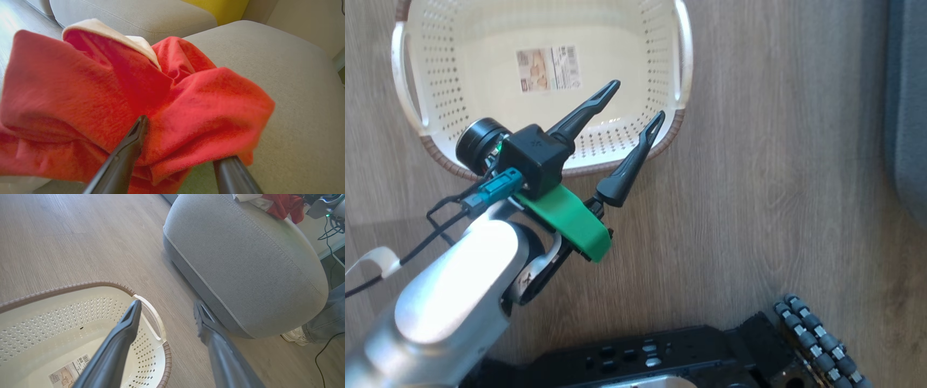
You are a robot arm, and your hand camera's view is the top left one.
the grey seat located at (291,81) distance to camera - 10.5 in.
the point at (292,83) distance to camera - 10.3 in.
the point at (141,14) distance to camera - 19.3 in.
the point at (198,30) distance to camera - 21.6 in.
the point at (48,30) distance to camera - 37.8 in.
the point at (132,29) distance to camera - 18.4 in.
